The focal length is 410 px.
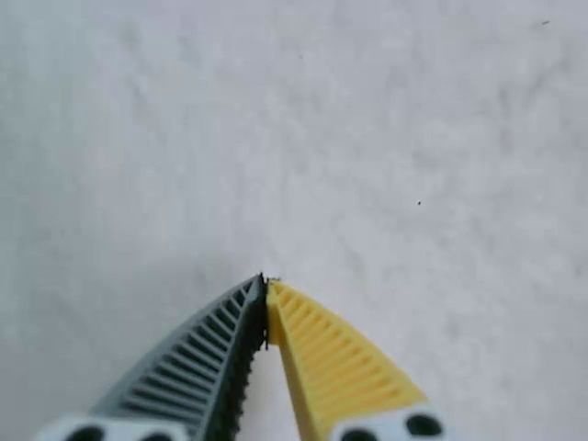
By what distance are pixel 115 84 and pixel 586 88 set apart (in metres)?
0.17

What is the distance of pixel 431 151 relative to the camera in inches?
5.76

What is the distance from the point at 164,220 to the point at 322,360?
7.9 cm

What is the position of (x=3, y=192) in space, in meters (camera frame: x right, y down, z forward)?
(-0.106, -0.011, 0.151)

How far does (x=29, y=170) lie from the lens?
15.2 cm

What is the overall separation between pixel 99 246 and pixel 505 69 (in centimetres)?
15.8

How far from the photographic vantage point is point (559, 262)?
0.14 m

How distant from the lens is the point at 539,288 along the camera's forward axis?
0.14 m

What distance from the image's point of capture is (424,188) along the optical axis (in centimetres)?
14.4

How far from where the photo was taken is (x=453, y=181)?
144 mm

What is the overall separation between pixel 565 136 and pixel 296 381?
0.12 m

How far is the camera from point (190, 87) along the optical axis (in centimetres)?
15.4

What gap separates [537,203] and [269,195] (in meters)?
0.09

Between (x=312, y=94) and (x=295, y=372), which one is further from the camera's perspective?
(x=312, y=94)

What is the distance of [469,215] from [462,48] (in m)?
0.06

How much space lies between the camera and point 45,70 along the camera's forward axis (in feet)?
0.52

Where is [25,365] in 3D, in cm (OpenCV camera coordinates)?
(-9.1, 4.8, 14.0)

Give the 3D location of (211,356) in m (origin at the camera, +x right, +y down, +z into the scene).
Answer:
(-0.020, 0.032, 0.098)

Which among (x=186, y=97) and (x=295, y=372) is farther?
(x=186, y=97)

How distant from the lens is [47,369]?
14.0cm
